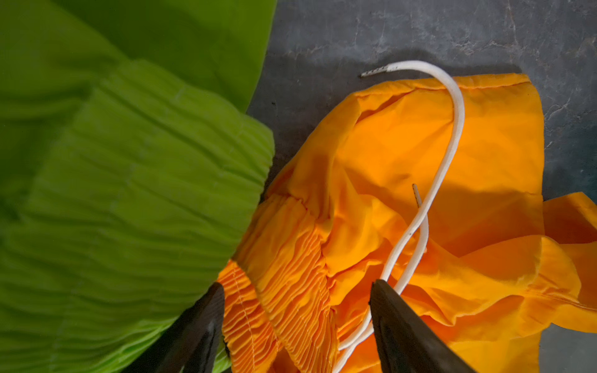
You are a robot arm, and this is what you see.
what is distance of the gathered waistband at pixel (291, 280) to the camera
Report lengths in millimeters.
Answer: approx. 107 mm
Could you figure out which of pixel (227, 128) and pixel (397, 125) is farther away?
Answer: pixel (397, 125)
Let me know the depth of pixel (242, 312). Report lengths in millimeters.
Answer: approx. 107 mm
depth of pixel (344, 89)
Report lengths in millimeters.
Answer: approx. 140 mm
